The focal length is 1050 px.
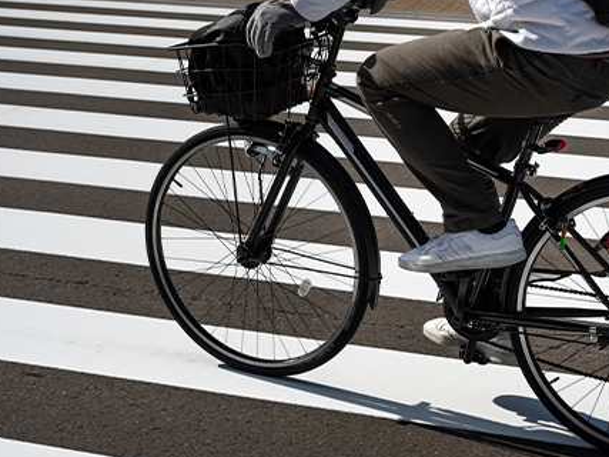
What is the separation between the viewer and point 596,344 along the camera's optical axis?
3.20 m

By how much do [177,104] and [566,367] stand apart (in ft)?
16.0

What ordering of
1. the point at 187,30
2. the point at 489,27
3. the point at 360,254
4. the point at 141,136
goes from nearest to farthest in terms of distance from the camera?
1. the point at 489,27
2. the point at 360,254
3. the point at 141,136
4. the point at 187,30

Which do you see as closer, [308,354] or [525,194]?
[525,194]

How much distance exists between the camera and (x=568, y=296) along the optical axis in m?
3.38

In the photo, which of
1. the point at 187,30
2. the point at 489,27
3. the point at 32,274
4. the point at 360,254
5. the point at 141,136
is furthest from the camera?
the point at 187,30

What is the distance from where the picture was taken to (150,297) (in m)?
4.48

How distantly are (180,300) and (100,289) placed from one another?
0.69 m

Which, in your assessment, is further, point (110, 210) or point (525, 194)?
point (110, 210)

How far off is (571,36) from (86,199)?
3.46 m

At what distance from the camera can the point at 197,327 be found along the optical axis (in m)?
3.93

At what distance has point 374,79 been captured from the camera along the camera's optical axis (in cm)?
315

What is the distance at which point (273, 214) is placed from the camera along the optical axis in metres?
3.61

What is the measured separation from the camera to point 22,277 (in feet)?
15.3

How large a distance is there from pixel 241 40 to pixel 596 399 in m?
1.66

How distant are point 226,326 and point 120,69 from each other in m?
5.19

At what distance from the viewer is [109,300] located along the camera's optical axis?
4432mm

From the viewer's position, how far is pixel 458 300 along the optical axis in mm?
3345

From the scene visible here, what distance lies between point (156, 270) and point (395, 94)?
1.29m

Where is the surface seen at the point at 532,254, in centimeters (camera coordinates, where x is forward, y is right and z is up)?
(319, 70, -8)

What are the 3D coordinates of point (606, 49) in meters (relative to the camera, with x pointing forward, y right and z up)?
(2.84, 0.83, 0.49)

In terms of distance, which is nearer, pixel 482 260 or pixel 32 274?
pixel 482 260

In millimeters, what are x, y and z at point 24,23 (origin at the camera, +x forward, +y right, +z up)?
(10913, -2842, 2083)
